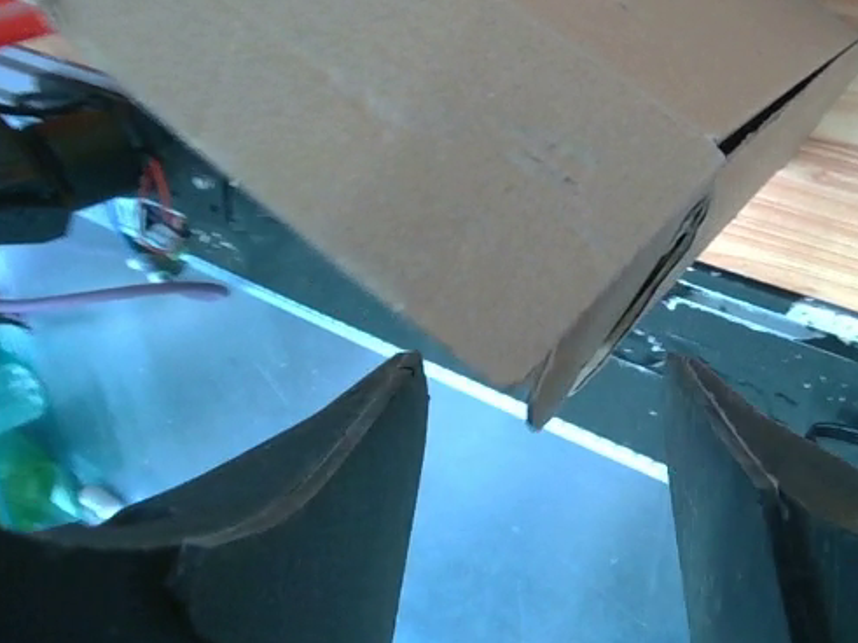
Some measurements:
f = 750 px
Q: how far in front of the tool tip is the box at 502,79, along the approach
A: 2.8 centimetres ahead.
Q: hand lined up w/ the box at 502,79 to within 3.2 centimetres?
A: No
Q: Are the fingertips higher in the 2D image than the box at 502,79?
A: No.
